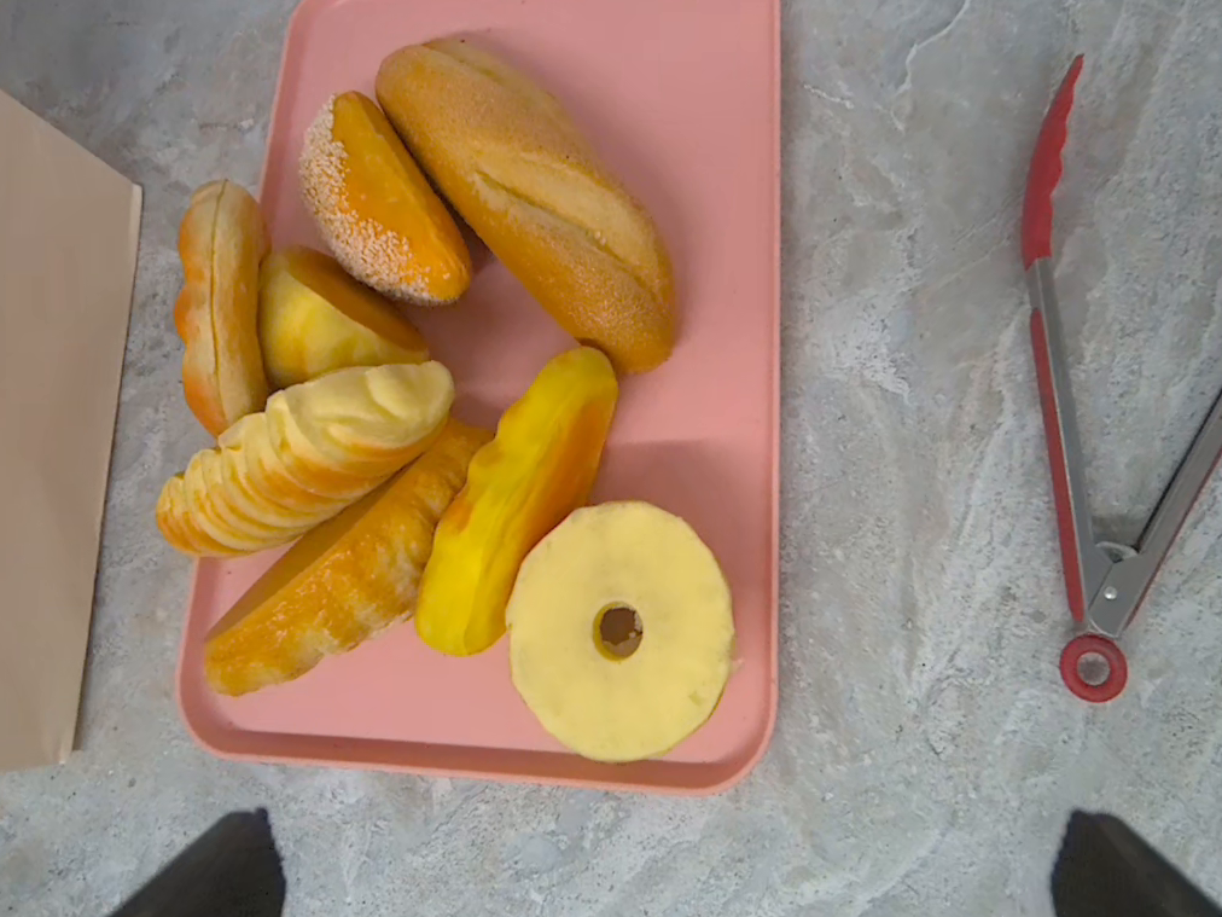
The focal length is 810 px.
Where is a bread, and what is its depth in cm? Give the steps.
Location: (496, 141)
Endpoints: (420, 45), (666, 357)
Apparent span = √((666 − 420)² + (357 − 45)²) = 397 px
Actual span ≈ 17.8 cm
Depth = focal length × actual span ÷ apparent span = 810 × 17.8 ÷ 397 = 36.3 cm
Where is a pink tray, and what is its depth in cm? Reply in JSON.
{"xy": [649, 30], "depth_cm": 42.1}
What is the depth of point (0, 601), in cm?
34.1
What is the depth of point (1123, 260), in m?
0.358
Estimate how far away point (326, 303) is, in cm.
33.9
